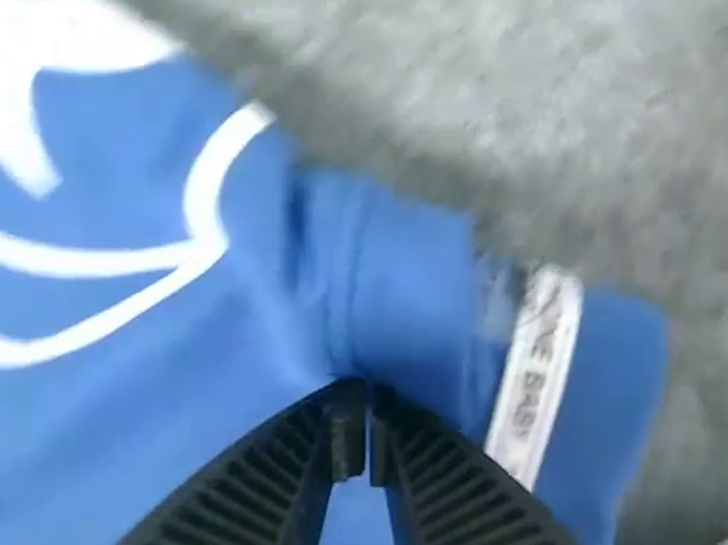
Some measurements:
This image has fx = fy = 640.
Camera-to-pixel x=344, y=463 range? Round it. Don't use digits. Five inches.
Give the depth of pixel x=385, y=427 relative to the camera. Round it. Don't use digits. Five inches.
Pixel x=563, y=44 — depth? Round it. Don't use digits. Five inches.
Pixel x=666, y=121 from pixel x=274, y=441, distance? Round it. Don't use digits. Four inches.
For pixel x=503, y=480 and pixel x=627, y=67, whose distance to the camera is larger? Pixel x=627, y=67.
